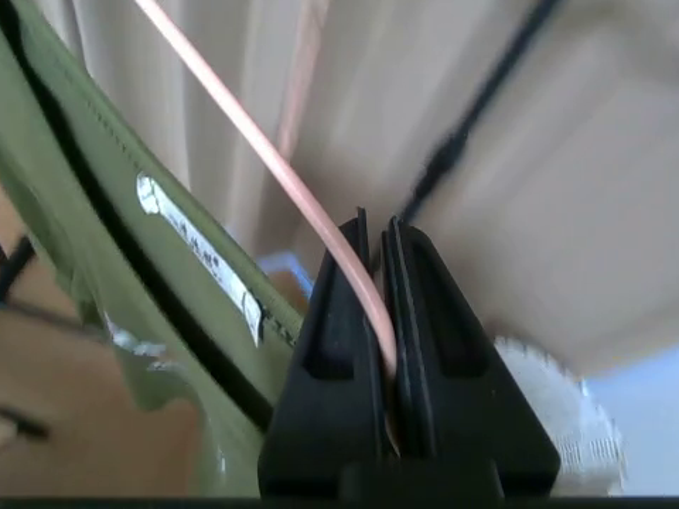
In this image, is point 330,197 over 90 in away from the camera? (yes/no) No.
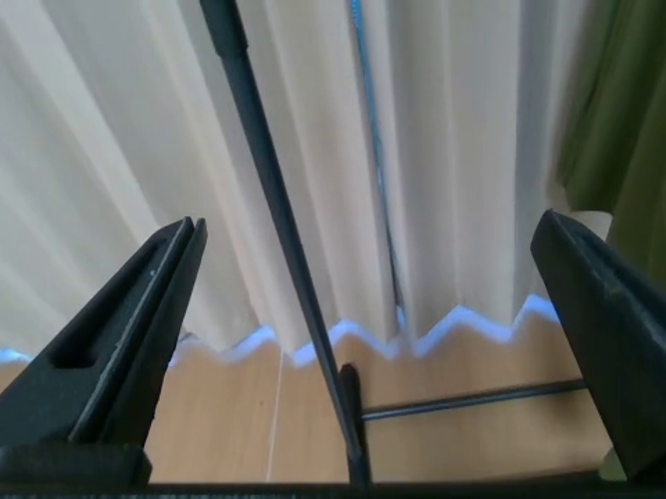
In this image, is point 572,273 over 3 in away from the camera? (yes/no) Yes.
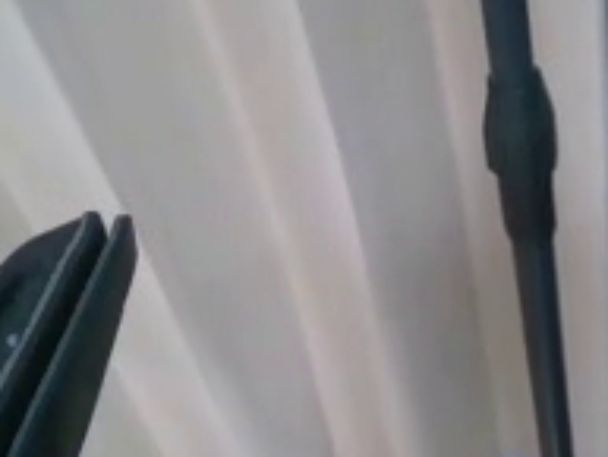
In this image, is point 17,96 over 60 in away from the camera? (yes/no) No.
